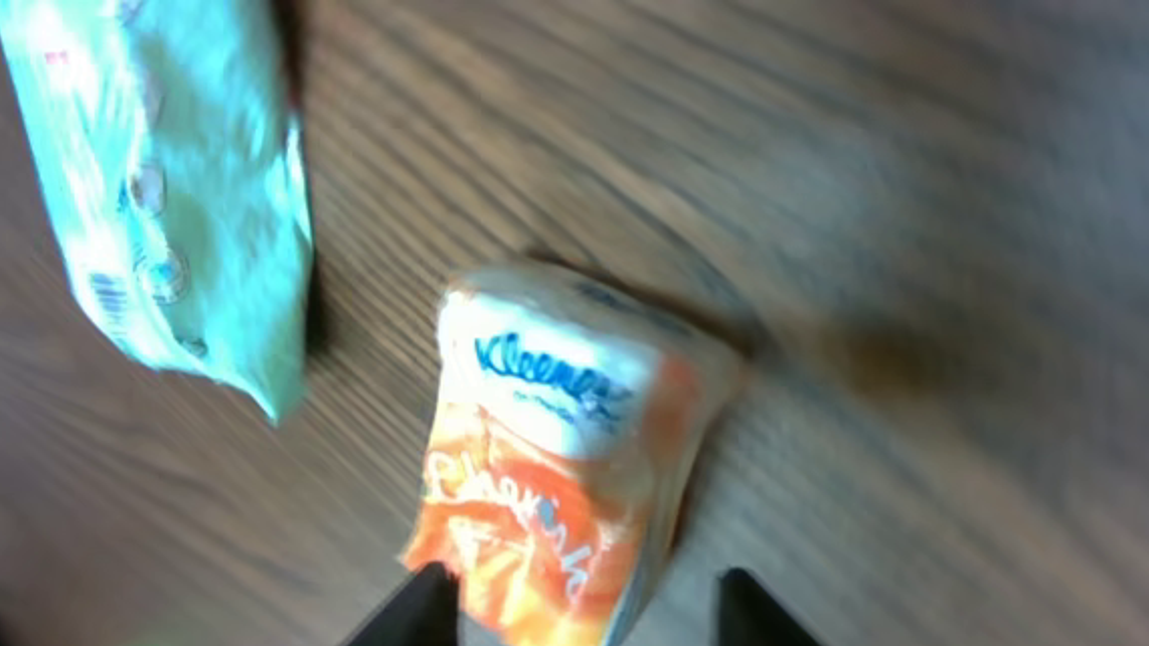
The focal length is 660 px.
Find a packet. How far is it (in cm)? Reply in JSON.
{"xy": [584, 383], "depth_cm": 10.4}
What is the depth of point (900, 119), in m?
0.103
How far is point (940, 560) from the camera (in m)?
0.120
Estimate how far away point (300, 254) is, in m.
0.158
